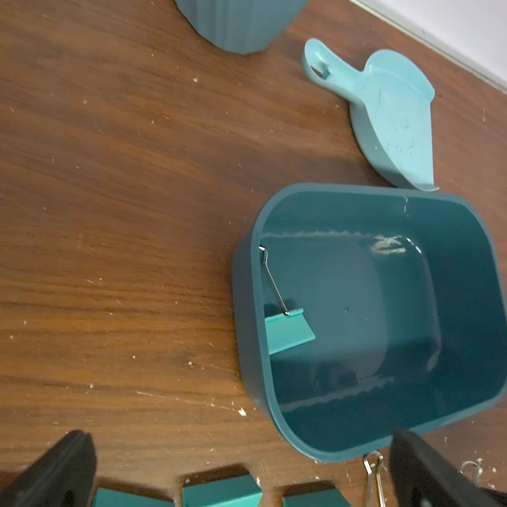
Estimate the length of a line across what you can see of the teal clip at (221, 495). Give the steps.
Actual span: about 5.3 cm
Opposite edges: (183, 495), (262, 495)
Span in pixels = 262 - 183 = 79 px
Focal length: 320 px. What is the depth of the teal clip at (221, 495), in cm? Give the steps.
Distance from the camera = focal length * actual span / span in pixels = 320 * 5.3 / 79 = 21.5 cm
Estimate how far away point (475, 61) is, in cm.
47.5
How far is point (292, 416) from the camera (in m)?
0.25
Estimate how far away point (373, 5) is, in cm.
39.5
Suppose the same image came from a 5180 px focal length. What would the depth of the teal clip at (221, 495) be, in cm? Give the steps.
Distance from the camera = focal length * actual span / span in pixels = 5180 * 5.3 / 79 = 347.5 cm
